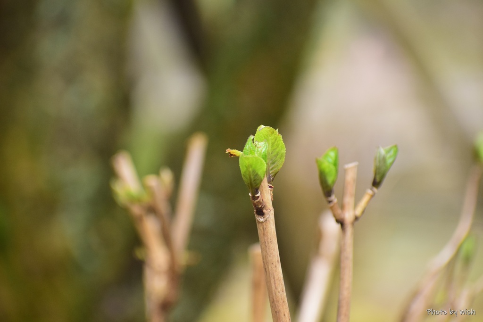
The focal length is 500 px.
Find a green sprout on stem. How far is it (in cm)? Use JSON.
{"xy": [261, 157], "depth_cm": 17.7}
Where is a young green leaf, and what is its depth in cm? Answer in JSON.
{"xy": [272, 150], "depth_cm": 18.4}
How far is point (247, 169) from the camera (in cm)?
16.9
